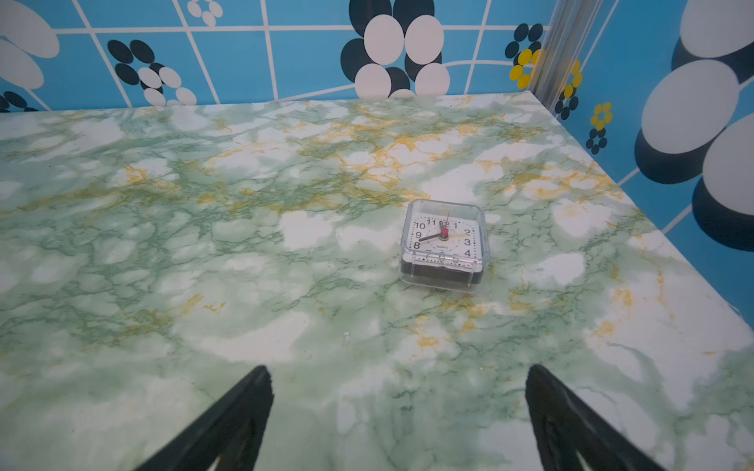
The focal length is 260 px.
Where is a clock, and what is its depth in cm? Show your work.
Location: (443, 242)
Endpoints: (440, 288), (451, 202)
Apparent size = sqrt((451 - 440)^2 + (288 - 202)^2) = 87 px
Physical size ≈ 6.2 cm
Depth = focal length * physical size / apparent size = 260 * 6.2 / 87 = 18.5 cm
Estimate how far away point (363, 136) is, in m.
0.315
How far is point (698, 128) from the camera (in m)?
0.244
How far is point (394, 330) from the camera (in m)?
0.172
